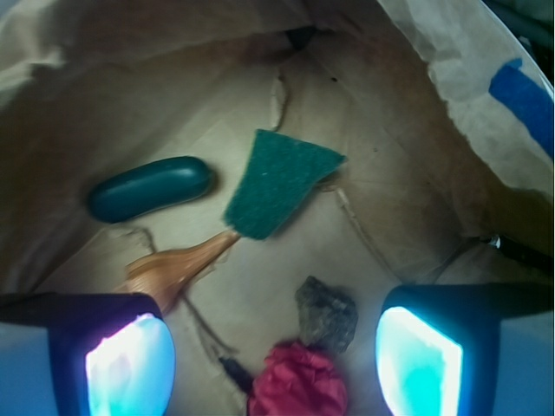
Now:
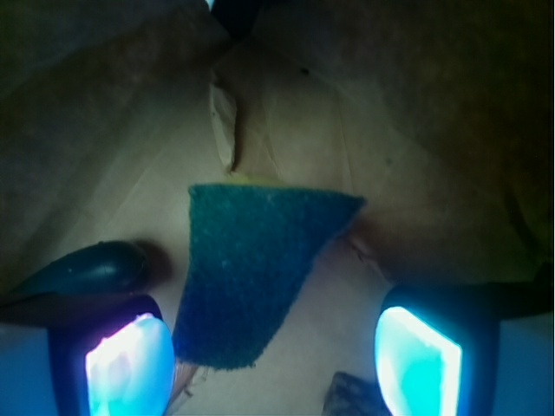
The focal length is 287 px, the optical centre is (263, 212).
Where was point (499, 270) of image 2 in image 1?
[433, 237]
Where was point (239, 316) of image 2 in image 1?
[264, 206]
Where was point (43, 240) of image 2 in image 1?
[144, 149]
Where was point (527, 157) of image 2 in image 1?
[465, 164]
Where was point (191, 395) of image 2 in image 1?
[214, 269]
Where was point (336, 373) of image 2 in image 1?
[309, 276]
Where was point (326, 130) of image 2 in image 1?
[339, 121]
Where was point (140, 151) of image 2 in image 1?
[218, 107]
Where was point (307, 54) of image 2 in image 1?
[338, 69]
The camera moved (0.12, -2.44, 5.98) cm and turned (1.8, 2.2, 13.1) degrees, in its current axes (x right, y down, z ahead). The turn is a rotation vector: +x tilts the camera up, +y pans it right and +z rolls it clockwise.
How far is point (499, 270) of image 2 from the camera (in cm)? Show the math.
Match in image 1: (433, 237)
Lens distortion: too large to triangulate
Depth by eye ≈ 10.3 cm
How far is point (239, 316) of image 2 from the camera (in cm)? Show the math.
Match in image 1: (264, 206)
Lens distortion: small
With the camera's turn undone = (264, 206) rotated by (-1.8, -2.2, -13.1) degrees = (253, 216)
Disparity in y = 216 - 316 = -100 px
Pixels from centre = 216 - 212 = 4 px
Depth = (focal length * move down - pixels from centre * move ahead) / disparity = (287 * (-2.44) - 4 * 5.98) / (-100) = (-700.28 - 23.92) / (-100) = -724.2 / (-100) = 7.2 cm
